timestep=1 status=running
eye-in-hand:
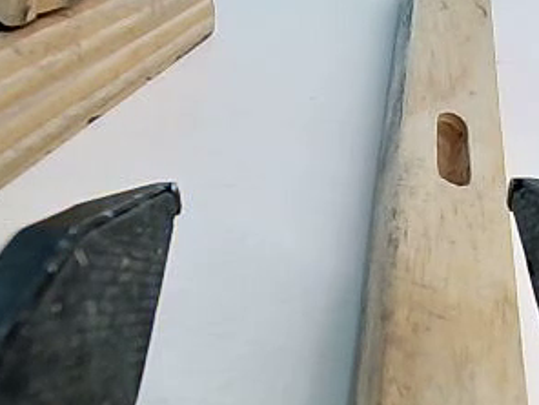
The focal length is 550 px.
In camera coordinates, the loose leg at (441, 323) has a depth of 12.5 cm.
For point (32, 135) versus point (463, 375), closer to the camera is point (463, 375).
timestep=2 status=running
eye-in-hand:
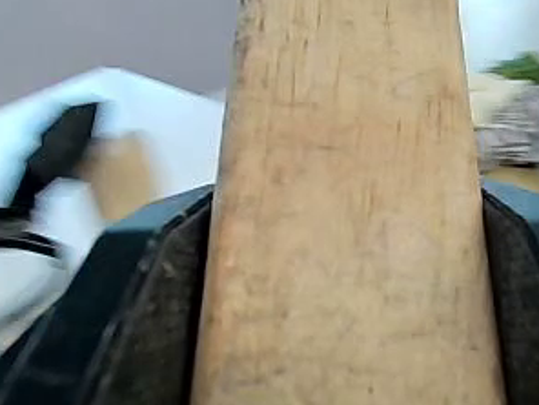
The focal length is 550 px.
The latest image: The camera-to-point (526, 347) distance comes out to 6.3 cm.
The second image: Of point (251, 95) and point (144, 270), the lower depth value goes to point (144, 270).
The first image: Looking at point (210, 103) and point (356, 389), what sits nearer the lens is point (356, 389).
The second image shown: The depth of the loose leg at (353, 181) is 8.1 cm.
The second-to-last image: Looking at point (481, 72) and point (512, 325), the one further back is point (481, 72).
